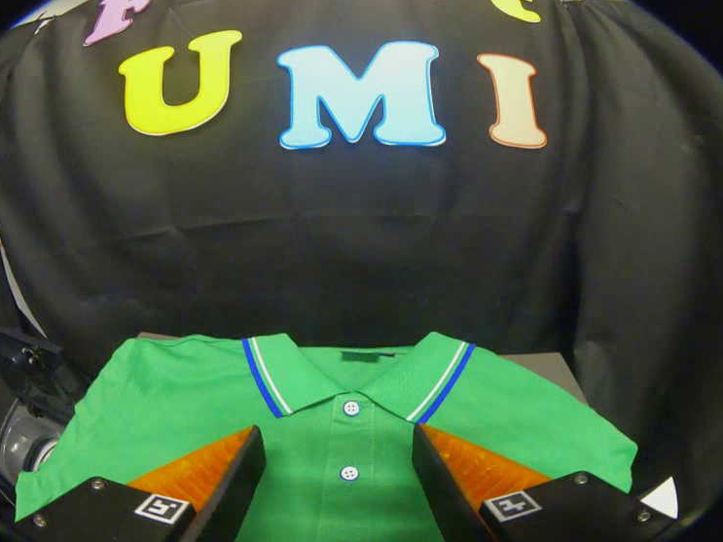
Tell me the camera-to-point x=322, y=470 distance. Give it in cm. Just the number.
13.5
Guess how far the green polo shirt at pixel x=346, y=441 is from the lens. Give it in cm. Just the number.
15.5
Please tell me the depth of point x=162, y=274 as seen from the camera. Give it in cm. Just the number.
70.5
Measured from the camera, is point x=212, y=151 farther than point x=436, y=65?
yes
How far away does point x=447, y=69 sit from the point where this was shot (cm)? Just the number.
53.4
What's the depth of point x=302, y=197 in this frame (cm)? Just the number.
67.7
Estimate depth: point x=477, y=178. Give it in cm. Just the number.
64.4
